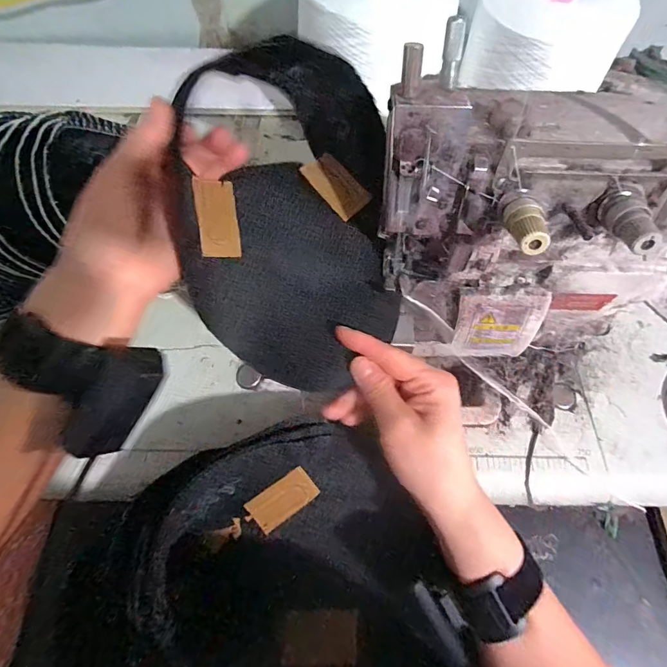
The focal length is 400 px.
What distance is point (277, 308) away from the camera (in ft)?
1.053

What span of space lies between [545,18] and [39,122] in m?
0.497

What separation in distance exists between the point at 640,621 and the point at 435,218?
1.305 feet

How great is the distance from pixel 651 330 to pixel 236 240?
0.425m

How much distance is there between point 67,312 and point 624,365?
47.6 centimetres

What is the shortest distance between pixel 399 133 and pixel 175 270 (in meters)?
0.173

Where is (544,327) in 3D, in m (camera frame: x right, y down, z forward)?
(0.209, -0.008, 0.383)

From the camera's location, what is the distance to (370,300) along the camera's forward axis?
0.335 meters

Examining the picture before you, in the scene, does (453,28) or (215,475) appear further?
(215,475)

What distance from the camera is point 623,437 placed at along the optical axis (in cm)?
37.1

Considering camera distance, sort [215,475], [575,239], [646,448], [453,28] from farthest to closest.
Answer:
1. [646,448]
2. [215,475]
3. [575,239]
4. [453,28]

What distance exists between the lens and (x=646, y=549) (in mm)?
371

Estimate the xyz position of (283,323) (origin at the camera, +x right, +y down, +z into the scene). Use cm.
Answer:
(-3.7, -1.0, 32.3)

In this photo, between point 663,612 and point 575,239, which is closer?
point 575,239

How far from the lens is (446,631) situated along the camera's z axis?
0.990ft

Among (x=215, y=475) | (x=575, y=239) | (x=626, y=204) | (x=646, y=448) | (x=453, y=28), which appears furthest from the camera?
(x=646, y=448)

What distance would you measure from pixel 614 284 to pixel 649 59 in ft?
1.331

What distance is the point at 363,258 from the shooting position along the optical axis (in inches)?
12.99

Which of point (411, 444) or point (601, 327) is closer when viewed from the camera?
point (411, 444)

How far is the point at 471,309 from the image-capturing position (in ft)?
1.067

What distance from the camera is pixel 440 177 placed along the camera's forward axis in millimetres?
244

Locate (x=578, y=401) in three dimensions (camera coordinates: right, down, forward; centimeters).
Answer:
(24.1, 6.4, 38.4)

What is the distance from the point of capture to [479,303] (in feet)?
1.054
